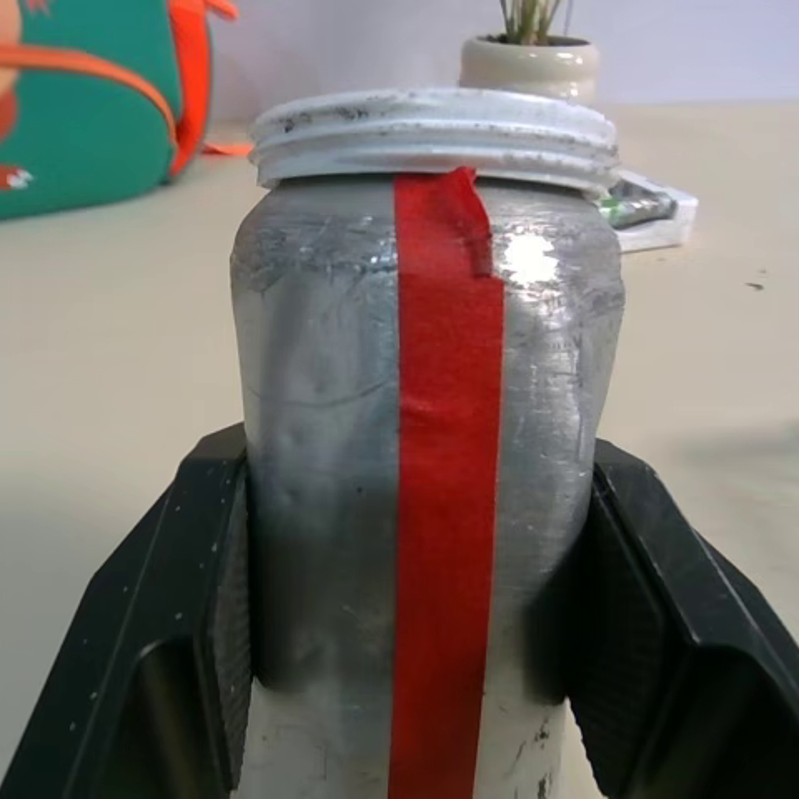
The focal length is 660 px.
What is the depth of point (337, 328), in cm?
6.4
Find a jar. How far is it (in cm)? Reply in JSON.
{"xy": [428, 451], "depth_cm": 6.3}
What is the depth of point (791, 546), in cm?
15.6
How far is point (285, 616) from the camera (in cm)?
7.2
